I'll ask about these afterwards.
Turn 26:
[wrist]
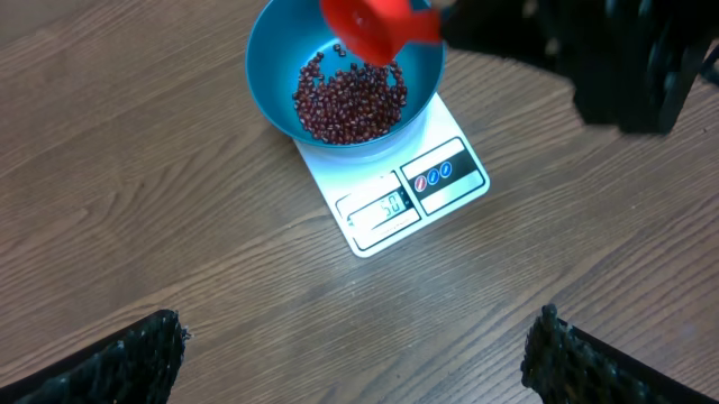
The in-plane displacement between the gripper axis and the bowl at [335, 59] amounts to 3 centimeters left and 4 centimeters up.
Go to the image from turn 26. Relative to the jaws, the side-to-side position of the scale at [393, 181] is 3 centimeters right.
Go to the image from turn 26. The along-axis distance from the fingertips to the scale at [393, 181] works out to 26 centimeters.
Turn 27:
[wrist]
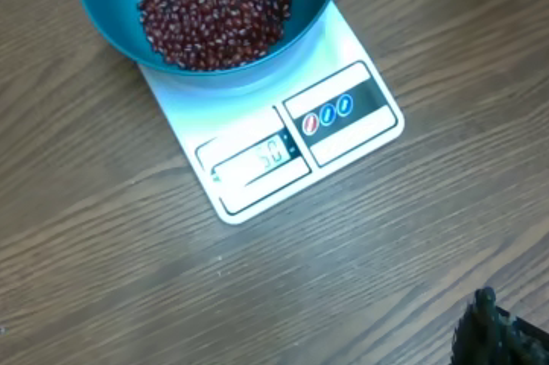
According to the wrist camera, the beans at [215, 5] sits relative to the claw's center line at 1 centimeter up.
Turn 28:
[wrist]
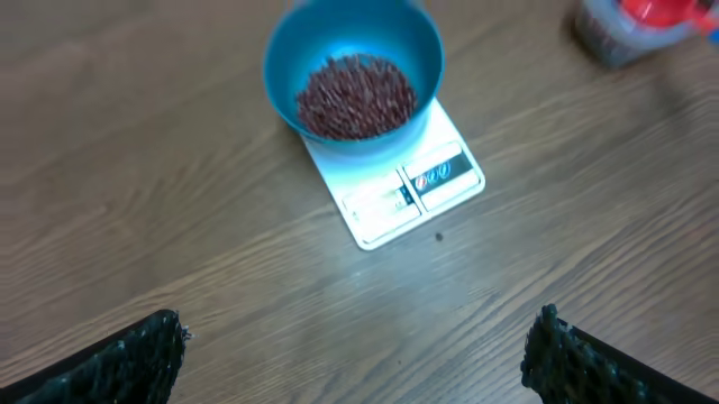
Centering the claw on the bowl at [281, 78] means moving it 8 centimeters left and 2 centimeters up.
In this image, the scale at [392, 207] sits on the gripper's right.
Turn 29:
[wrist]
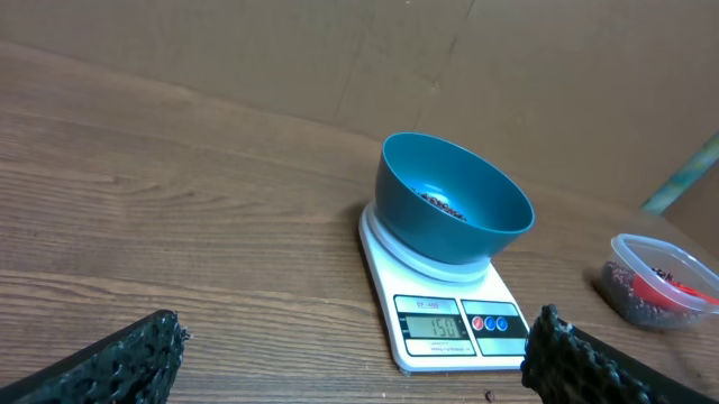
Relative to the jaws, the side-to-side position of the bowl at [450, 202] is 11 centimeters right.
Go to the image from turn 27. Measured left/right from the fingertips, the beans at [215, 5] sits 1 centimeter left.
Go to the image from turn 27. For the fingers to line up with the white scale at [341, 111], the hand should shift 8 centimeters right.
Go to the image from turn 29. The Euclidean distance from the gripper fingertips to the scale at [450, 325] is 25 centimeters.
